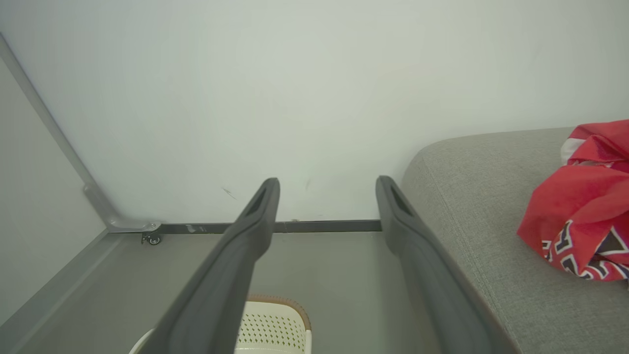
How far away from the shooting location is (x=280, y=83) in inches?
21.74

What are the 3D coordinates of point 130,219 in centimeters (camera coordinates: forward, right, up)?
(88.4, -68.5, -16.7)

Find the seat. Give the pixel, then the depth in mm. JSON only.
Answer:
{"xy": [471, 196], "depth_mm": 331}

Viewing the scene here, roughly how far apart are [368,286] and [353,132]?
389mm

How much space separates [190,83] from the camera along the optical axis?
1.914 feet

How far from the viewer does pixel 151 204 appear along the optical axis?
842 mm

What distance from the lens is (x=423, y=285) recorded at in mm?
64

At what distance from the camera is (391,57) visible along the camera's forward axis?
489mm

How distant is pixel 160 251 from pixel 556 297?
992 millimetres

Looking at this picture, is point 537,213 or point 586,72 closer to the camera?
point 537,213

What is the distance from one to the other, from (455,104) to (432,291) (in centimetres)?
56.3

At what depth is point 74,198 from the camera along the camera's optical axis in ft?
2.485

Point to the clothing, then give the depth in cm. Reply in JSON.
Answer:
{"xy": [580, 206], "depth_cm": 18.5}

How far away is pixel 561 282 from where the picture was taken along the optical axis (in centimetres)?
20.5

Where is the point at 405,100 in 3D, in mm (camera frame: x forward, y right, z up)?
(532, 198, 163)

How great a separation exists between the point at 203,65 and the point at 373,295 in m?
0.678

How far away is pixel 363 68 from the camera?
0.509 m

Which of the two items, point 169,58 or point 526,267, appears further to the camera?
point 169,58
